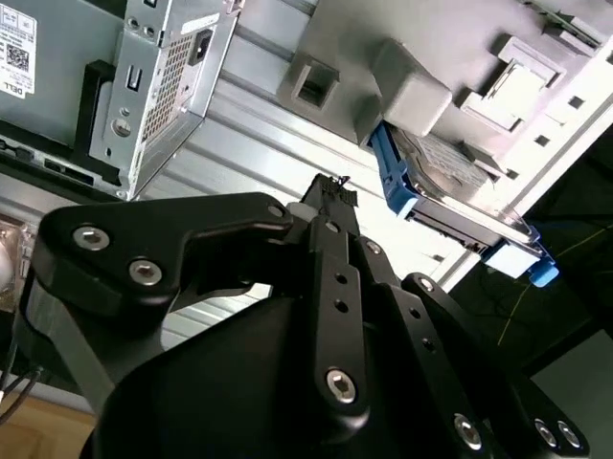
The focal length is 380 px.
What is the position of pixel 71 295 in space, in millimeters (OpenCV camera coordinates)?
(-43, 13, 69)

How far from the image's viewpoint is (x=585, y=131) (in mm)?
342

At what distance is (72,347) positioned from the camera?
69 millimetres

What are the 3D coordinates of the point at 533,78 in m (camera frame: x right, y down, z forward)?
(0.183, -0.120, 0.302)

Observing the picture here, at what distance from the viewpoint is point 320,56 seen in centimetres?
31.5

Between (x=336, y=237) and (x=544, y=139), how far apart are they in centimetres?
32.3

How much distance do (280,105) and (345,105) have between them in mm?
59

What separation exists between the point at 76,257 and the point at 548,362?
1927mm

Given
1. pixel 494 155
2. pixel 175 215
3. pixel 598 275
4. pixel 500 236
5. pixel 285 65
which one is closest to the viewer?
pixel 175 215

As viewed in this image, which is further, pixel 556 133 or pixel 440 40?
pixel 556 133

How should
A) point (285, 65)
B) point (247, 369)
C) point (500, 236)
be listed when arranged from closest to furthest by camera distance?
point (247, 369), point (500, 236), point (285, 65)

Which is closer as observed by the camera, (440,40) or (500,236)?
(500,236)

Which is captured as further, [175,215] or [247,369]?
[175,215]

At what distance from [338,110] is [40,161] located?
0.757 feet

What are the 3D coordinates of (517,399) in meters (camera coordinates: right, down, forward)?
(0.048, 0.039, 0.084)

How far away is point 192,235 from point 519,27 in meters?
0.322

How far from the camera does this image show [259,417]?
0.199ft

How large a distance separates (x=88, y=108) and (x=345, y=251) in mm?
150

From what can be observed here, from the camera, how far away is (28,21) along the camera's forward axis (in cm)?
17.4

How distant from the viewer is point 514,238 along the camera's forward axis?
232 mm

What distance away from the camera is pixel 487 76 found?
0.312 m

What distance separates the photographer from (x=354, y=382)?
0.217 ft

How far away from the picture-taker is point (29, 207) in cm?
42.2
